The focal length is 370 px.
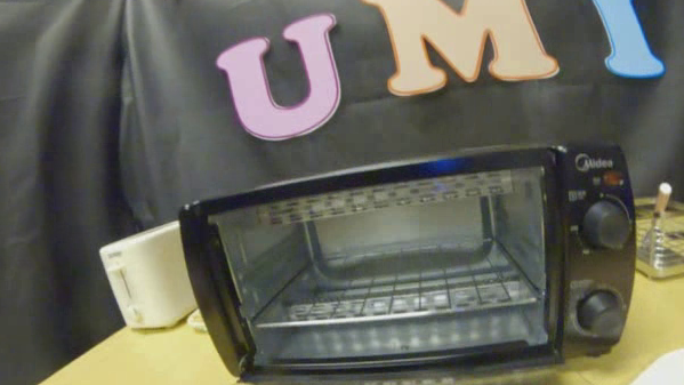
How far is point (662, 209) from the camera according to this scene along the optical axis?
13.56 inches

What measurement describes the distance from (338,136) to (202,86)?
40.7cm

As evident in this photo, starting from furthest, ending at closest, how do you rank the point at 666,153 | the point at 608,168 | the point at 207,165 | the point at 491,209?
the point at 207,165 → the point at 666,153 → the point at 491,209 → the point at 608,168

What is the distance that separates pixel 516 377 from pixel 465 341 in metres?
0.06

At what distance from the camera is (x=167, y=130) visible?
36.99 inches

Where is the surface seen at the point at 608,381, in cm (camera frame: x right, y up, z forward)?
(21.4, -16.1, 20.5)

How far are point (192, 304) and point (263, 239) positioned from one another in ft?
0.99

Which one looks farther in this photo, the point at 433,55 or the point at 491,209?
the point at 433,55

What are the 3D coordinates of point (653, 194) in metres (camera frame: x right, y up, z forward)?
(0.696, 0.041, 0.635)

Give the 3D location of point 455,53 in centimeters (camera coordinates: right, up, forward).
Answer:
(22.6, 35.0, 72.1)

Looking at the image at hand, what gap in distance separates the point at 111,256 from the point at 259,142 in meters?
0.46

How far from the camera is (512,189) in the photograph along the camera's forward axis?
0.806 ft

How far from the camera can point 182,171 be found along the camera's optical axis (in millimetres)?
943

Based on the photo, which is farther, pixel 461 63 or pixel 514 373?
pixel 461 63

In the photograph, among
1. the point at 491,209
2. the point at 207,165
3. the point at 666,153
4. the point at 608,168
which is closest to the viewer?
the point at 608,168

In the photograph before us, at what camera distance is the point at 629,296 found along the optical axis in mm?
222

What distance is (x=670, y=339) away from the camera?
0.746 ft

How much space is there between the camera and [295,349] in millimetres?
315

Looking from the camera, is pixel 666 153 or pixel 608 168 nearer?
pixel 608 168

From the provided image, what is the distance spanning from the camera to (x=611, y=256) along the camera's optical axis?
22.1cm

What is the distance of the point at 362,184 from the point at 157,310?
45.7 centimetres

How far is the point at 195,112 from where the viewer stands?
2.998ft

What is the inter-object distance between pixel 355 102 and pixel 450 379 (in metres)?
0.68
